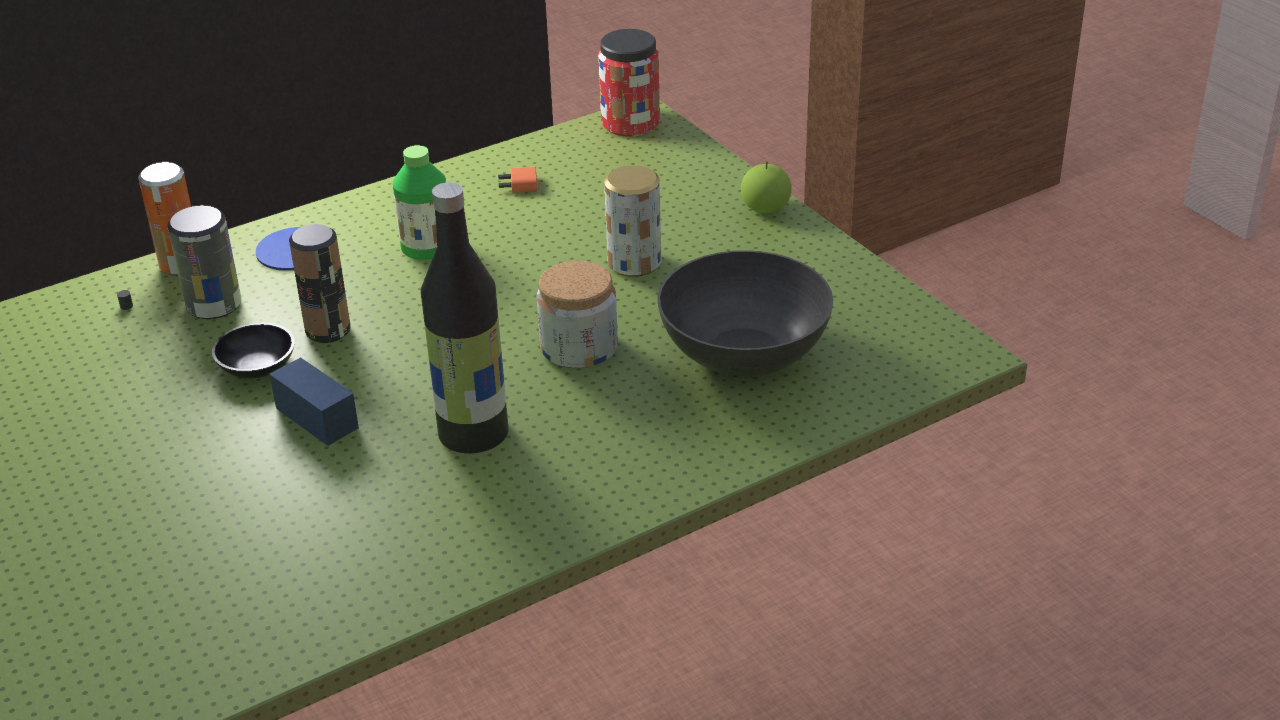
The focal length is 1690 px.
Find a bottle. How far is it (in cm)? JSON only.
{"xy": [416, 203], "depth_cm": 205.0}
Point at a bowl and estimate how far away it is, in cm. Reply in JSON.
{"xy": [253, 350], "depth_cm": 194.5}
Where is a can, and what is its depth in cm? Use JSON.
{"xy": [633, 220], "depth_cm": 200.4}
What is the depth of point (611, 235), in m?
2.03
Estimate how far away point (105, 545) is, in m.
1.69
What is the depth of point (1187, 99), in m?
4.12
